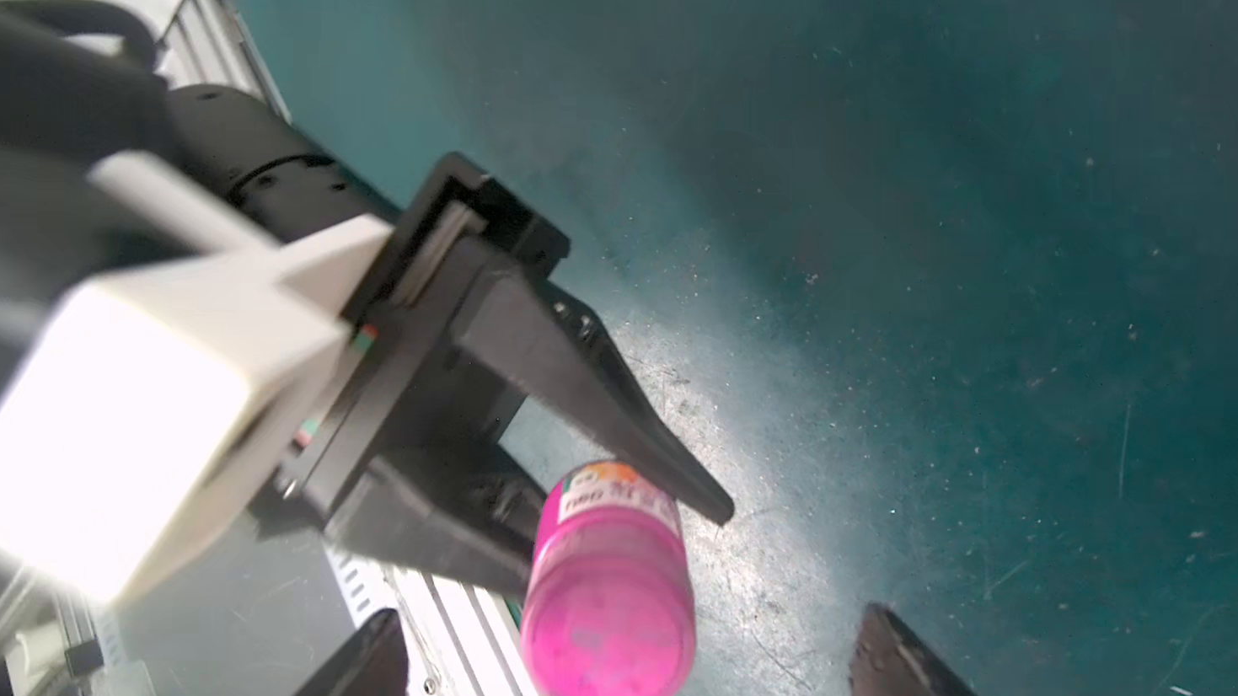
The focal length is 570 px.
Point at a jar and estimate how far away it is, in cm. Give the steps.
Position in the image: (608, 595)
Opposite edges: (527, 592), (694, 592)
Apparent size = 694 - 527 = 167 px
True size ≈ 3.2 cm
Depth = focal length * true size / apparent size = 570 * 3.2 / 167 = 10.9 cm
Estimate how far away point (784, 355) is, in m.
0.294
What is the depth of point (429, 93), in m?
0.411
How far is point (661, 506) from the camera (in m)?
0.130
